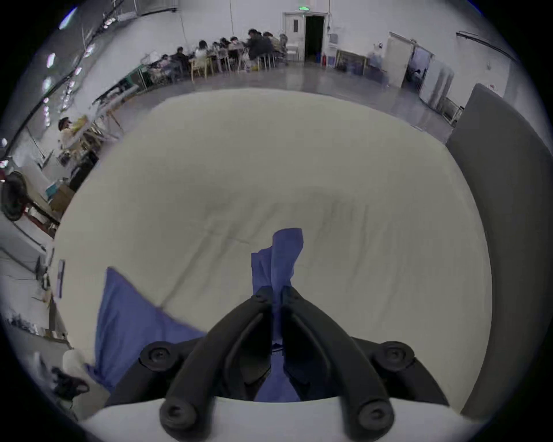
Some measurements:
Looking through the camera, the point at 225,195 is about 353 mm away.
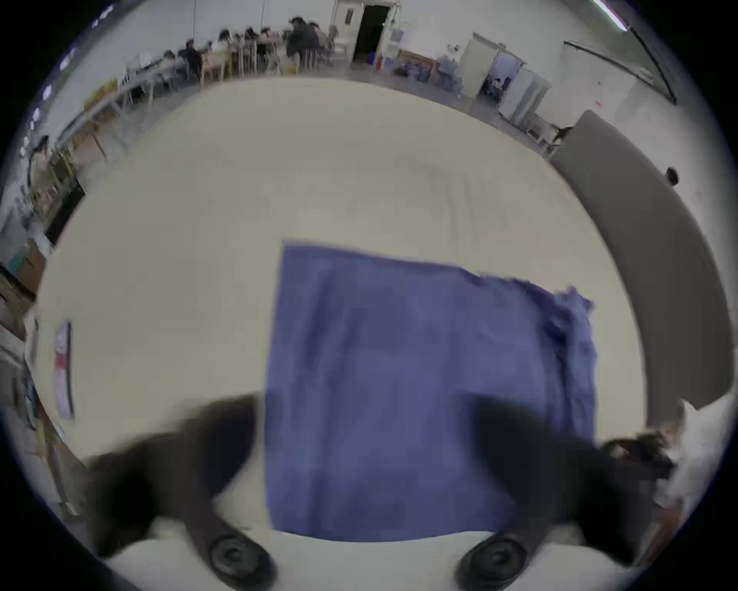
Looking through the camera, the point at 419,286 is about 264 mm away.
